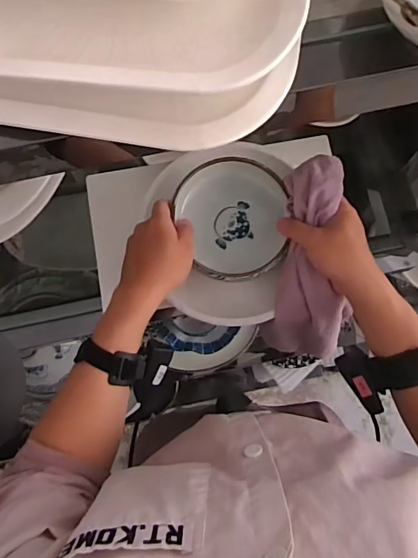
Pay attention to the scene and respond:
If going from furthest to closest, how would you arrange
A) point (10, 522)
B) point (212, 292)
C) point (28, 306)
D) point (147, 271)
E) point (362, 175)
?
point (28, 306)
point (362, 175)
point (212, 292)
point (147, 271)
point (10, 522)

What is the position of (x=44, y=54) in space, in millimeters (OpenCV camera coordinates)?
(-99, -135, 269)

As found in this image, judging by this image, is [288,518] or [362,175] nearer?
[288,518]

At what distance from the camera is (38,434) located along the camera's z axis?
0.445 meters

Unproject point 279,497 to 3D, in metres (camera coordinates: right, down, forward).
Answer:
(0.046, 0.144, 0.296)

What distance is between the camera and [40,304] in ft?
3.101

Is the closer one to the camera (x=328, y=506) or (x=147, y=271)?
(x=328, y=506)

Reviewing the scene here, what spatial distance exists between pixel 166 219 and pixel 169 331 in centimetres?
41.8

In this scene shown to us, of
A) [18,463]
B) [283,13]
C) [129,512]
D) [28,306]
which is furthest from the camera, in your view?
[28,306]

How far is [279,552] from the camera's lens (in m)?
0.251

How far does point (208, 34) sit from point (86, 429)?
1.214 feet

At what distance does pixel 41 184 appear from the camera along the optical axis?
2.001 ft

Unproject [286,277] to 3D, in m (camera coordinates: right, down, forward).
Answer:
(0.094, -0.002, 0.543)

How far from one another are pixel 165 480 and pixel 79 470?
14.4cm

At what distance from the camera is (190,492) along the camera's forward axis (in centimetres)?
31.1

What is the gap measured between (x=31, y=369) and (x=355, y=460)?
0.635m

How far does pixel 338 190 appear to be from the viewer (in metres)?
0.513

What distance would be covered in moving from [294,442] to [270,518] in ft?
0.373

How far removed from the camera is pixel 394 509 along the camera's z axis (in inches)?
11.11

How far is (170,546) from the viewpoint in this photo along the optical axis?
26.6cm

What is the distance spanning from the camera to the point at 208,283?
1.811 feet

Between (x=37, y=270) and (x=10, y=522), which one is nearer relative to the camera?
(x=10, y=522)

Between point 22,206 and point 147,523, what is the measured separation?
46.9 centimetres
